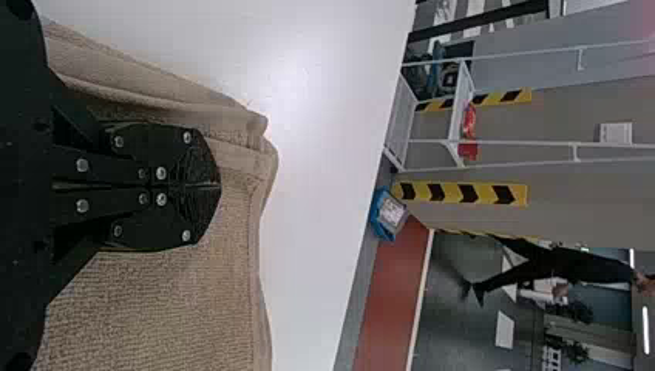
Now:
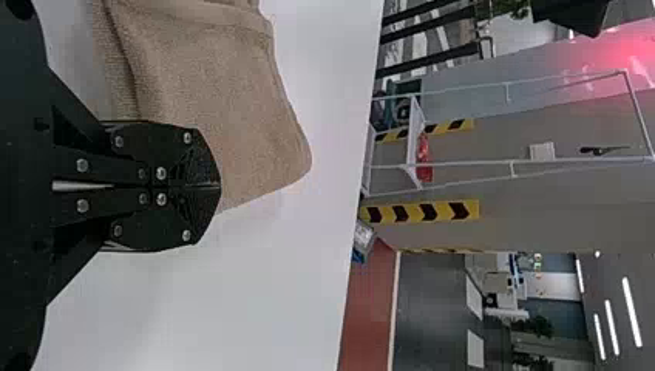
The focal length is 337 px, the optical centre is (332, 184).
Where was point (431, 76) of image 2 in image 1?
[486, 38]
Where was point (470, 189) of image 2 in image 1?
[520, 172]
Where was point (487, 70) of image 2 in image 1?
[554, 31]
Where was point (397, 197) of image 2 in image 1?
[435, 174]
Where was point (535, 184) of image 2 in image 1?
[600, 172]
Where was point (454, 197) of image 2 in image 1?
[500, 179]
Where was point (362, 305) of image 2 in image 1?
[388, 283]
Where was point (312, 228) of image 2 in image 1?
[293, 258]
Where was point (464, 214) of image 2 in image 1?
[509, 199]
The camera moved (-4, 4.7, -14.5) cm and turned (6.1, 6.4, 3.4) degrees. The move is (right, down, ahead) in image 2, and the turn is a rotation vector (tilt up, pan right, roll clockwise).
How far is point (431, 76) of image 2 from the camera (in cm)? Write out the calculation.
In image 1: (486, 38)
Lens distortion: small
With the camera's turn undone = (486, 38) rotated by (-6.1, -6.4, -3.4) degrees = (431, 77)
Shift in y = 77 − 76 = 1 px, too small to triangulate
Depth by eye ≈ 270.1 cm
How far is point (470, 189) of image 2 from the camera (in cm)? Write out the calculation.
In image 1: (520, 172)
Lens distortion: small
With the camera's turn undone = (520, 172) rotated by (-6.1, -6.4, -3.4) degrees = (473, 198)
Shift in y = 198 − 189 = 9 px, too small to triangulate
Depth by eye ≈ 206.1 cm
